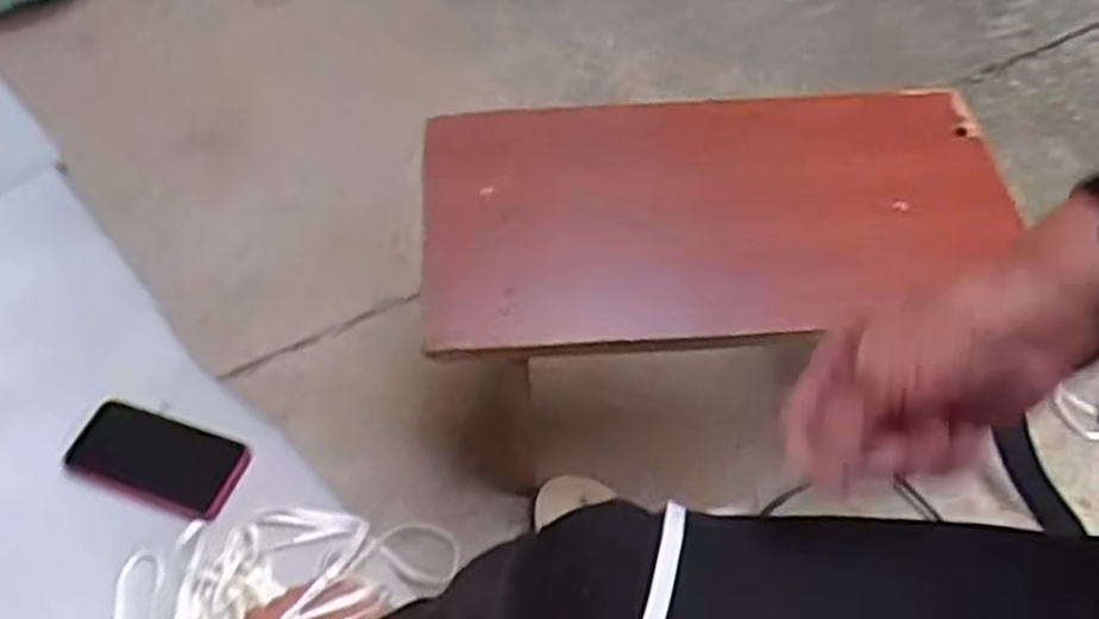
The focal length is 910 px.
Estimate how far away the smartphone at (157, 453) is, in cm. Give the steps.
Edge pixels: (79, 432), (235, 488)
True size parallel to the image plane ≈ 15.6 cm
Size in pixels = √((235 − 79)² + (488 − 432)²) = 166 px
Distance = focal length × true size / size in pixels = 910 × 15.6 / 166 = 85.5 cm
